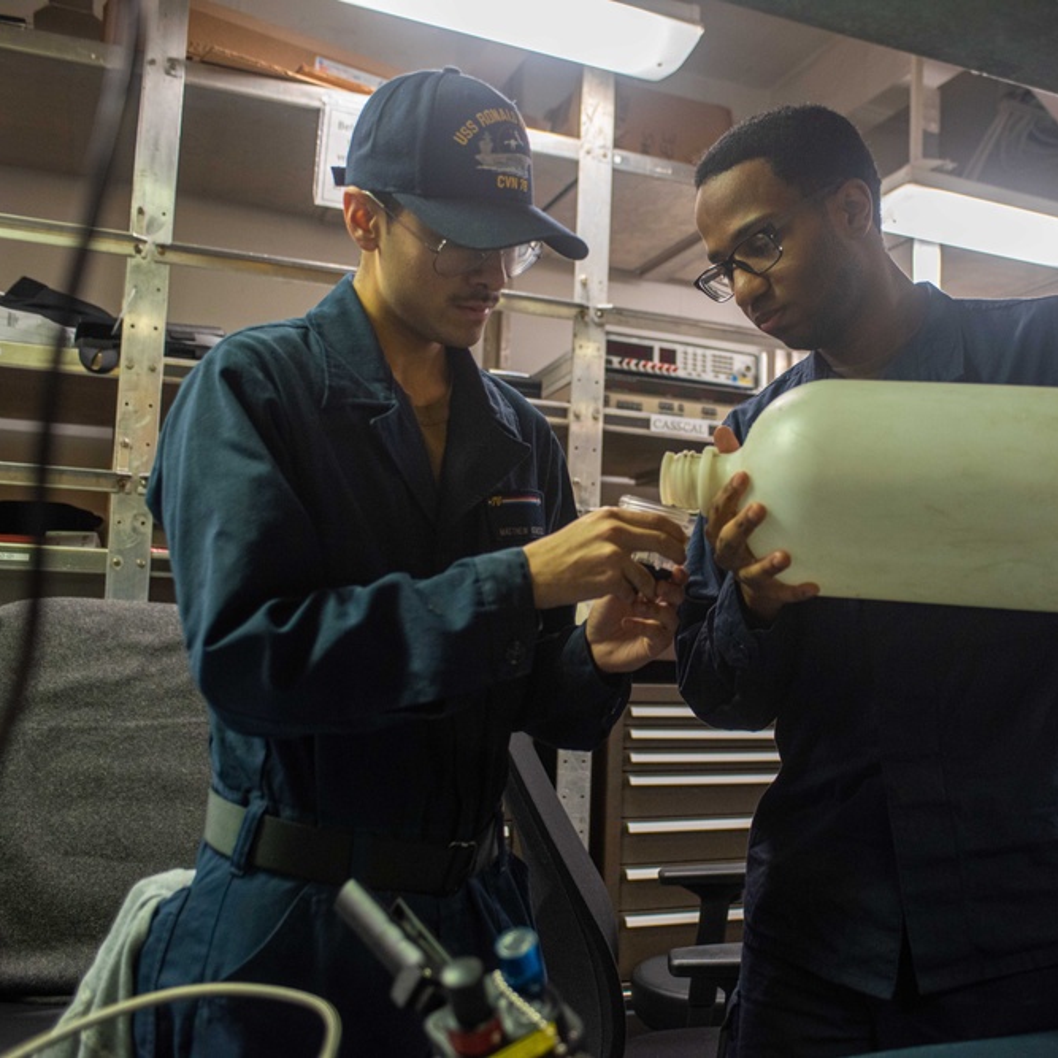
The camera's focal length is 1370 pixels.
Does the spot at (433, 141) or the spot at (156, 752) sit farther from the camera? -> The spot at (156, 752)
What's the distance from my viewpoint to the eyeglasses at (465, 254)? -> 1.18 m
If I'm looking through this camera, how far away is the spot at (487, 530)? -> 1.21 m
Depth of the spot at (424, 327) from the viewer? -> 1.21 m
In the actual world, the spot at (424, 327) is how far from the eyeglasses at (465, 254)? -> 0.08 m
